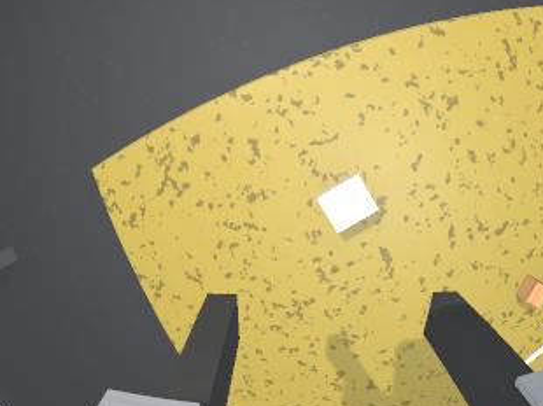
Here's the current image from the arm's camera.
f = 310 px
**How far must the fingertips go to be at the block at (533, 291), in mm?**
177 millimetres

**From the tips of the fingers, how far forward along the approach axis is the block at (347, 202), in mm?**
88 millimetres

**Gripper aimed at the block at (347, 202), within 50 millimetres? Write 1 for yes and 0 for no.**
1

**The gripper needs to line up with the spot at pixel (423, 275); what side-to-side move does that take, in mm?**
Right: 79 millimetres

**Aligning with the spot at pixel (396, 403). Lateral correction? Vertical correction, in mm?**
Right: 82 millimetres, down: 154 millimetres

